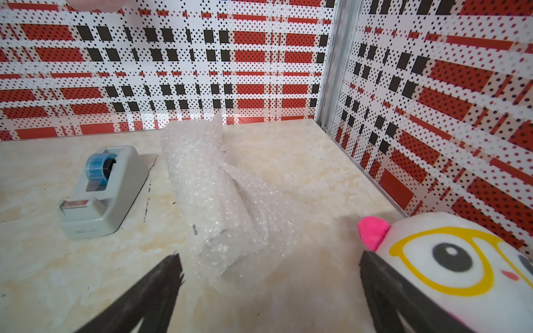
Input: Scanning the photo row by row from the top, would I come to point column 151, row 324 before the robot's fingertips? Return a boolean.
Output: False.
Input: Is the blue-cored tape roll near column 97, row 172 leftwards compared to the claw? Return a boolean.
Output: true
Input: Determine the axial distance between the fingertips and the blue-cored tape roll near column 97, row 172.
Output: To be level with the blue-cored tape roll near column 97, row 172, the gripper must still advance 14.0 centimeters.
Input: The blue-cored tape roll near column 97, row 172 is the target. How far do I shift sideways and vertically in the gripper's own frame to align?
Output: The sideways and vertical offset from the gripper's axis to the blue-cored tape roll near column 97, row 172 is 21.7 centimeters to the left and 2.6 centimeters down.
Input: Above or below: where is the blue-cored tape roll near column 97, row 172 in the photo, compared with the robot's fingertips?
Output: The blue-cored tape roll near column 97, row 172 appears above the robot's fingertips in the photo.
